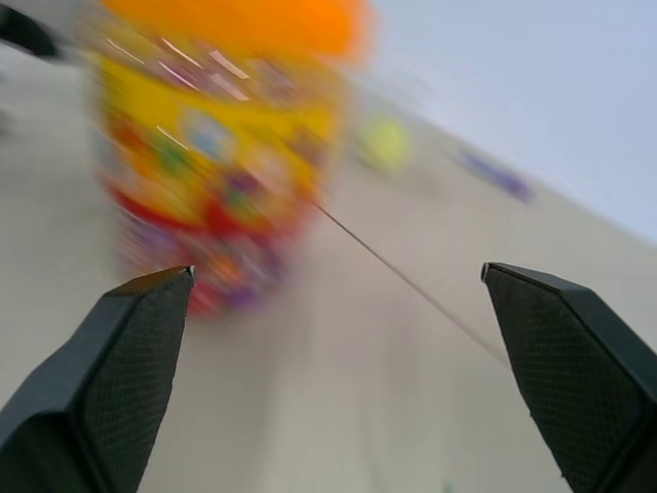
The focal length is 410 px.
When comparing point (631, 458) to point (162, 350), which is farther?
point (162, 350)

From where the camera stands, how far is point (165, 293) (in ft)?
0.274

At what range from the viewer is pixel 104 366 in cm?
6.0

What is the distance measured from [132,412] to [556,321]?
0.251ft

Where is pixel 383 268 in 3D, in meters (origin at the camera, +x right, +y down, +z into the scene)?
(0.048, 0.018, 0.322)

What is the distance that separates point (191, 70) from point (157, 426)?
123mm

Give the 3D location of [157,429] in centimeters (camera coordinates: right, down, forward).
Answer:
(-3.3, 3.6, 8.0)

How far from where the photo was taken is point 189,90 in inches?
6.02

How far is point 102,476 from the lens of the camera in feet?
0.198

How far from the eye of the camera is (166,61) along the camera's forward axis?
0.486 ft

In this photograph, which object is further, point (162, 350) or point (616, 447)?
point (162, 350)

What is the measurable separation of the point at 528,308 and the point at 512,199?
478 millimetres

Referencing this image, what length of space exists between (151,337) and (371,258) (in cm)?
26.1

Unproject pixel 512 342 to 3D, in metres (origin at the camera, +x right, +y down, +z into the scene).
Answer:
(0.043, 0.022, 0.090)

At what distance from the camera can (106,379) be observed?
61 mm

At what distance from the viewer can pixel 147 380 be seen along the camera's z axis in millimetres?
74

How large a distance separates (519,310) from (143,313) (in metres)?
0.077

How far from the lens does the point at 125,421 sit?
0.066 meters

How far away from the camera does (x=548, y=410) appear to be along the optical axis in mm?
75

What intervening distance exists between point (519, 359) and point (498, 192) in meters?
0.478
